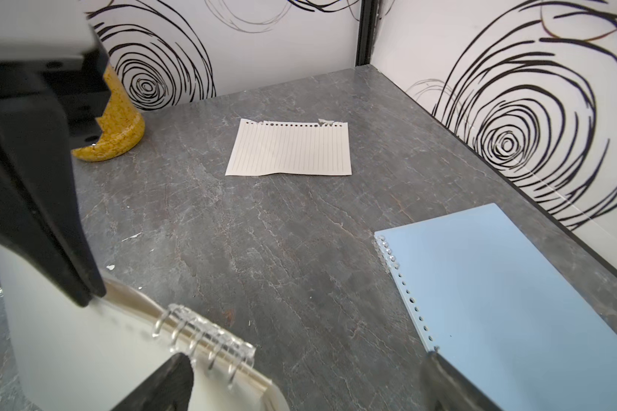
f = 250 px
(1) How far does the light-blue notebook at [517, 309] sit from the gripper fingertips in m? Just the number.
Solution: 0.285
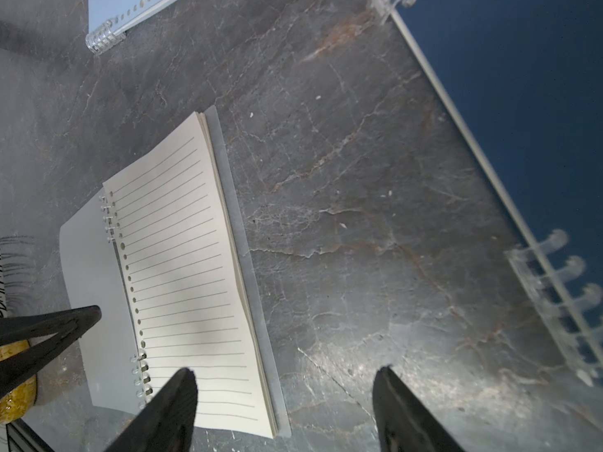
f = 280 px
(2) How far does the dark navy notebook at [582, 127] sit from the gripper fingertips in m? Just the number.
Solution: 0.130
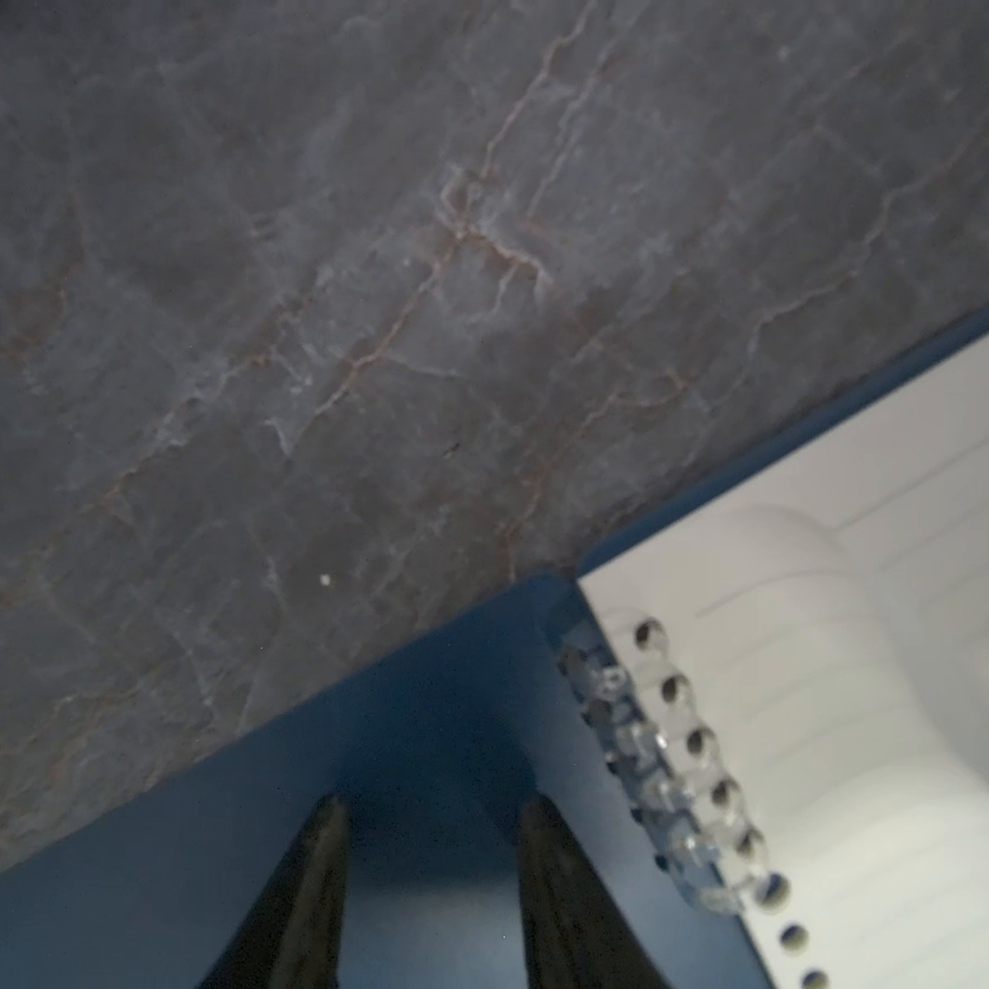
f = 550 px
(3) How far does the cover at [208, 873] sit from the gripper fingertips in m? Just the number.
Solution: 0.042
